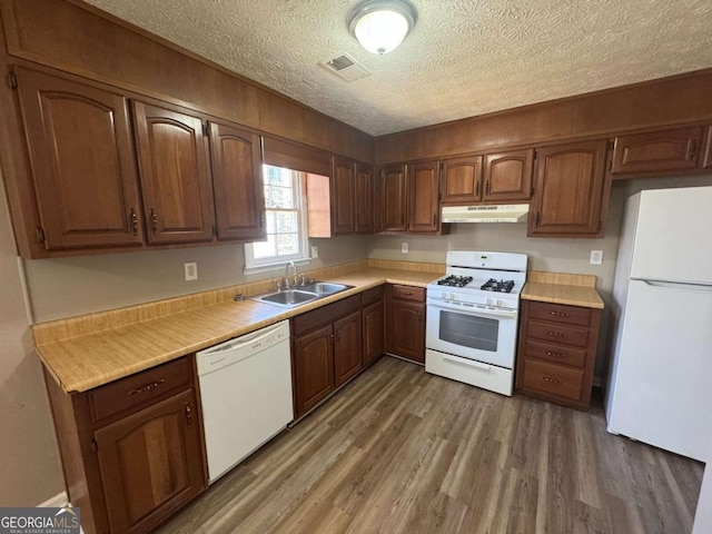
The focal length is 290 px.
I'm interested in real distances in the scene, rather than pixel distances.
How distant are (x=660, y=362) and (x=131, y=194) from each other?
10.6 ft

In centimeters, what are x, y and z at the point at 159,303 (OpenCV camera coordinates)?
(-125, 23, 188)

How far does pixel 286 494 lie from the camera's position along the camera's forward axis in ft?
5.45

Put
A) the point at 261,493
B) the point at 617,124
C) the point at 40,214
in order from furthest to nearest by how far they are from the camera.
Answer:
the point at 617,124 > the point at 261,493 > the point at 40,214

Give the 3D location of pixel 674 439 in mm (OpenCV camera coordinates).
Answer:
(2029, 1101, 1875)

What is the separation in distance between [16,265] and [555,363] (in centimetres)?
345

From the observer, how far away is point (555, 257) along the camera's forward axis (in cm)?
275

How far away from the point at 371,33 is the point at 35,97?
1.44 m

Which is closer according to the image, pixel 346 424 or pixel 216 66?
pixel 216 66

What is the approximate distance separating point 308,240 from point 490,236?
1867mm

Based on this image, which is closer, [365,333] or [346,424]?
[346,424]

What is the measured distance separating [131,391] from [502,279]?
9.60 ft

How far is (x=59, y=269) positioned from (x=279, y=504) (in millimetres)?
1693

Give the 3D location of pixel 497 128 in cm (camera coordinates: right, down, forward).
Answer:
(126, -123, 262)

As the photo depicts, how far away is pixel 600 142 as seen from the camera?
2227 millimetres

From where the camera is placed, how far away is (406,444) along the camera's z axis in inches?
79.7

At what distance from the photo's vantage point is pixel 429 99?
2.35 meters

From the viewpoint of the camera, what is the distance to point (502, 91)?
7.23ft

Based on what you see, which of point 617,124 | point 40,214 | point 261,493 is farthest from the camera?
point 617,124

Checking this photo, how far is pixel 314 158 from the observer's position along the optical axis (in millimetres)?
2520

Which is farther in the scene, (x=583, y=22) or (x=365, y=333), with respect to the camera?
(x=365, y=333)

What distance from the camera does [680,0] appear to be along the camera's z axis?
1280mm

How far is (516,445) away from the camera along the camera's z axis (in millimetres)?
1996
